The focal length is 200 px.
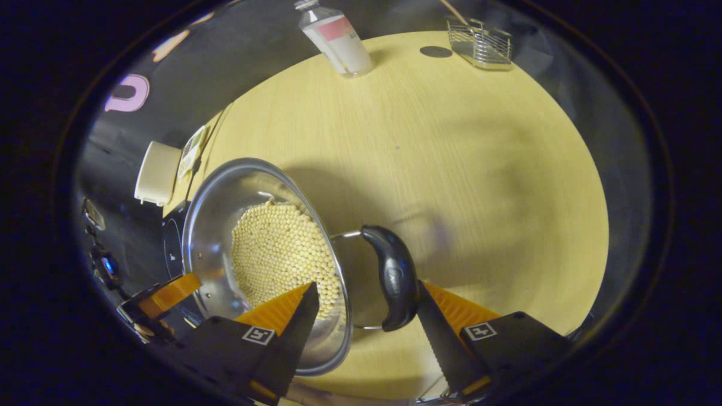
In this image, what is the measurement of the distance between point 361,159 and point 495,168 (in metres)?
0.145

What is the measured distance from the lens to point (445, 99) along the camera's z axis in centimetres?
18.5

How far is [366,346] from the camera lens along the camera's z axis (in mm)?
159

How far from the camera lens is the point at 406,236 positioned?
174 mm

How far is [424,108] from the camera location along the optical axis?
0.192 meters

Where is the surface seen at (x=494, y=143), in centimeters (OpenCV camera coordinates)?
(14.3, -7.4, 15.8)

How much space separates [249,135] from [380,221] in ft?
0.994

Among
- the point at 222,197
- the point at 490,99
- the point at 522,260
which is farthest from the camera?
the point at 222,197

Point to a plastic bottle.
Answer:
(337, 38)

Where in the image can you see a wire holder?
[481,45]

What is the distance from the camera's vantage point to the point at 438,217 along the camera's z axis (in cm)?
16.8

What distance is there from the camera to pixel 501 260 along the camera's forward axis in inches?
5.45

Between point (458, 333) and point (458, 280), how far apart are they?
0.098 meters

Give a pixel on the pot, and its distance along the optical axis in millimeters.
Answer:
(214, 226), 223 millimeters

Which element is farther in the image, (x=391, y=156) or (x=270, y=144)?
(x=270, y=144)

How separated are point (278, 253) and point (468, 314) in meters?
0.211

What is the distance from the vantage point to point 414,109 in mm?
195

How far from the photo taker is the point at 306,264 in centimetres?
19.5

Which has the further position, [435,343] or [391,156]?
[391,156]

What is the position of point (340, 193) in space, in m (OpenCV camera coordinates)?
(-0.023, -0.011, 0.205)
